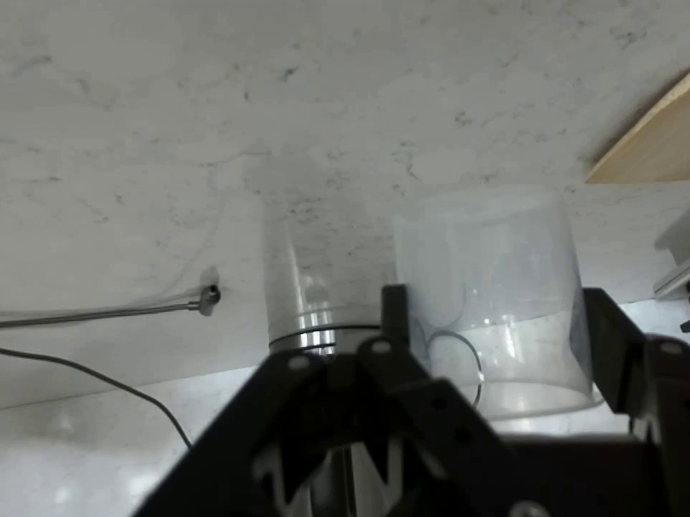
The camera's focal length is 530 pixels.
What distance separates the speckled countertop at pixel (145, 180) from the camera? Depth: 21.9 centimeters.
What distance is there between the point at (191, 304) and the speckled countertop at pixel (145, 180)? ~17.4 centimeters
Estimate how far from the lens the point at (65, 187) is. Maybe 21.6 centimeters.
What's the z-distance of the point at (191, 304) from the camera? Around 37.9 centimeters.
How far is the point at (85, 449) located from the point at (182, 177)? Best guess: 61.9 centimeters.
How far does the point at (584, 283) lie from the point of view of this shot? It's about 48.0 centimeters away.
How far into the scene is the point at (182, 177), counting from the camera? Approximately 21.8 centimeters.
